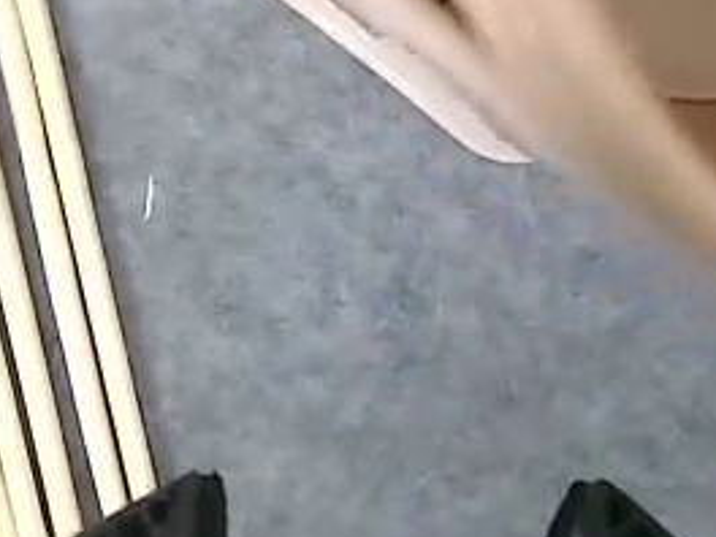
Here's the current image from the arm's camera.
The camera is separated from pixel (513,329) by 25.5 centimetres.
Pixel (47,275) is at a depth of 24.2 centimetres.
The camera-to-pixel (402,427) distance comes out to 25.7 centimetres.
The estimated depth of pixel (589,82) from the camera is 5.5 centimetres.
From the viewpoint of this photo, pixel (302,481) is 25.8 centimetres away.
